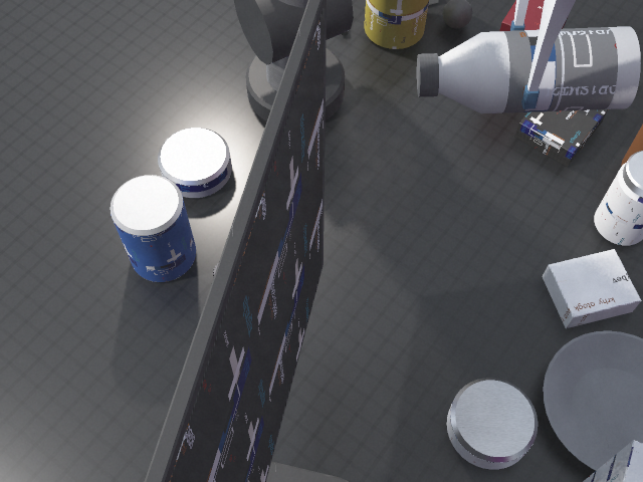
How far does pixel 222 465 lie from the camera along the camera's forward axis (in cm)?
43.6

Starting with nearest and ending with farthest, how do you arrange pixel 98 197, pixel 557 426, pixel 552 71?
1. pixel 552 71
2. pixel 557 426
3. pixel 98 197

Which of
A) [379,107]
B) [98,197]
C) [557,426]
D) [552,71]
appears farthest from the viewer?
[379,107]

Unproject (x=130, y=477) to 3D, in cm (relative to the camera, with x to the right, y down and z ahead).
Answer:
(-18.7, 23.2, 76.9)

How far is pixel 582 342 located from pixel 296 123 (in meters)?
0.499

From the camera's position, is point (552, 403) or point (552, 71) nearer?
point (552, 71)

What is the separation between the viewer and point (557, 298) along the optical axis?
0.855 meters

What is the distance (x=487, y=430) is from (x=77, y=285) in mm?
467

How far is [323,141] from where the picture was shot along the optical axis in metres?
0.579

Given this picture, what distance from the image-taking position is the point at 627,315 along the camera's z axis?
2.818 feet

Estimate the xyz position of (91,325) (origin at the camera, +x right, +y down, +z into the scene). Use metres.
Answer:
(-0.249, 0.092, 0.850)

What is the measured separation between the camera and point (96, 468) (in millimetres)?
773

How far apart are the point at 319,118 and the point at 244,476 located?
0.810 feet

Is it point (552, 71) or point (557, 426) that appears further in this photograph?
point (557, 426)

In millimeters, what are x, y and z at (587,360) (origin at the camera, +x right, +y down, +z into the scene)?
(278, 126, 822)

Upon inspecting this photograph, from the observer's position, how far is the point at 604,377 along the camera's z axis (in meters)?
0.819

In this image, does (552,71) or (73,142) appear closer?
(552,71)

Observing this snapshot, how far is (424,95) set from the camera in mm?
555

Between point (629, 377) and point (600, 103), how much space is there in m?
0.387

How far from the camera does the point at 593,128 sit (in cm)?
95.5

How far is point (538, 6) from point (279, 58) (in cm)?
31.5

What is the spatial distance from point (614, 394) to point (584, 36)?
1.396ft

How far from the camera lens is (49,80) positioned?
3.366 feet
